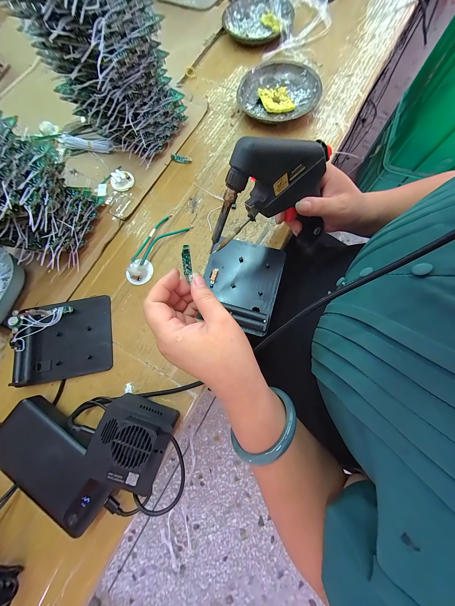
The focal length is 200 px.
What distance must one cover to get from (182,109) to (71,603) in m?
0.69

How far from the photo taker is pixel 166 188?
1.150ft

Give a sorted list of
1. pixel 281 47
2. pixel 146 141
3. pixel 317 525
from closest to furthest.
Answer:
pixel 317 525
pixel 146 141
pixel 281 47

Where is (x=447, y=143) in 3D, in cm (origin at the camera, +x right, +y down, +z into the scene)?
(74.2, -53.8, 66.4)

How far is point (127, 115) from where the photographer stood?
292mm

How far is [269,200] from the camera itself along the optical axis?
203 mm

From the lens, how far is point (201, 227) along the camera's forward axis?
0.33 metres

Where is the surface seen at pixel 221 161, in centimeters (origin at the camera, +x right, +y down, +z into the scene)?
(-1.0, -25.8, 35.7)

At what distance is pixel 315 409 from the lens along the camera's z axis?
315mm

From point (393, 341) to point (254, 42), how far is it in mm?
627

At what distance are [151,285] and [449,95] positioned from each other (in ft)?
3.23

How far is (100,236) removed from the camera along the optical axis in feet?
1.07

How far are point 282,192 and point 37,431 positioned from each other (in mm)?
378

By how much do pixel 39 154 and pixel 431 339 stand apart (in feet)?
1.49

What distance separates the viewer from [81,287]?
30.9 centimetres

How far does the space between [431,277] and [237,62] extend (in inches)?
22.33

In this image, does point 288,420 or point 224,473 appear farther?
point 224,473

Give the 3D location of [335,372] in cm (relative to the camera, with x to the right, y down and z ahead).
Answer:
(9.2, 5.9, 16.7)

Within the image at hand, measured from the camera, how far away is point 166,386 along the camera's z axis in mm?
265

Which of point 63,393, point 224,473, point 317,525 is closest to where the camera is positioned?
point 317,525

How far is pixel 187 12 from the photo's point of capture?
0.46 meters

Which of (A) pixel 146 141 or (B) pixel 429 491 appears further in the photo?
(A) pixel 146 141
